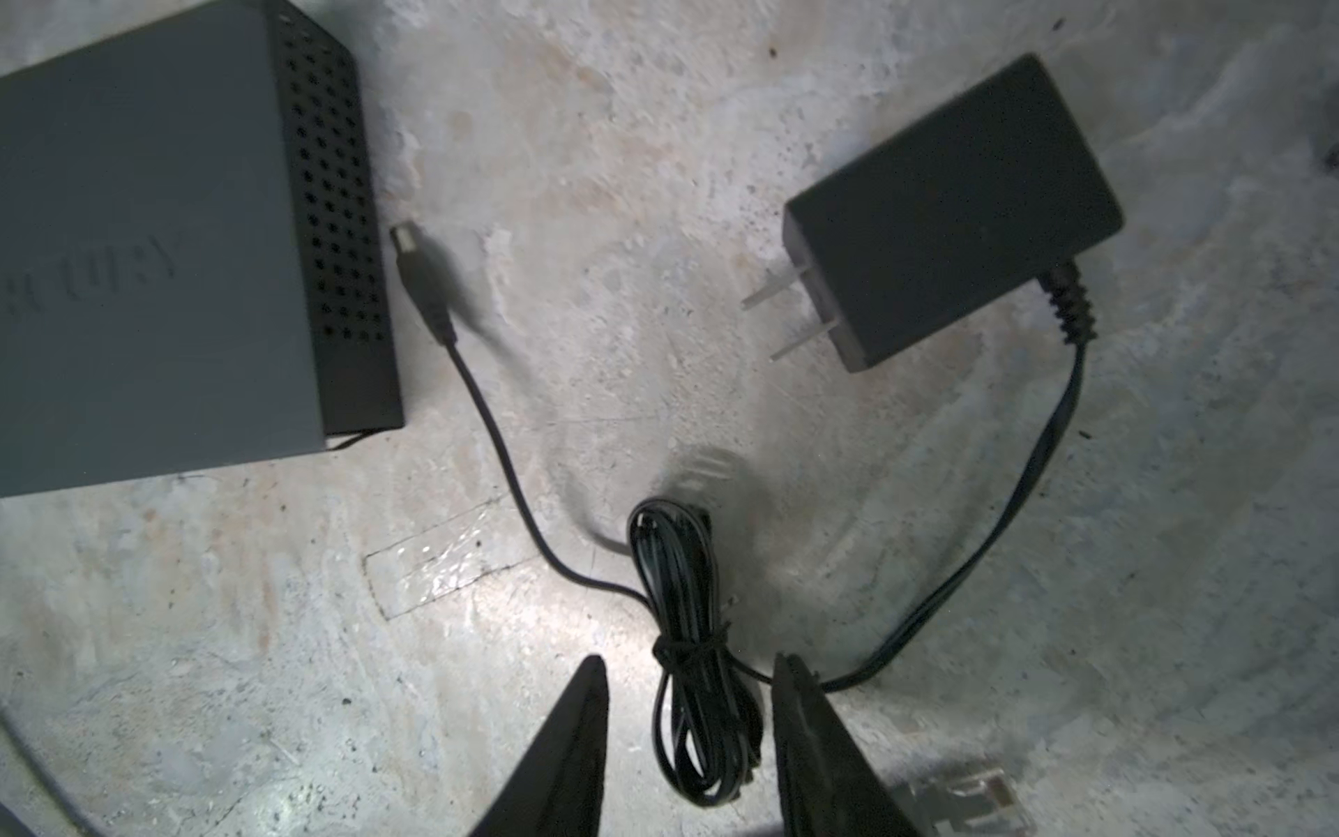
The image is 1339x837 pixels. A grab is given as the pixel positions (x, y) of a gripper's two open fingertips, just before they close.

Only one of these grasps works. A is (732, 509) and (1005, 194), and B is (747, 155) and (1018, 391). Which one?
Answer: B

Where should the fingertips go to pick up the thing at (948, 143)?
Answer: [[840, 128], [998, 368]]

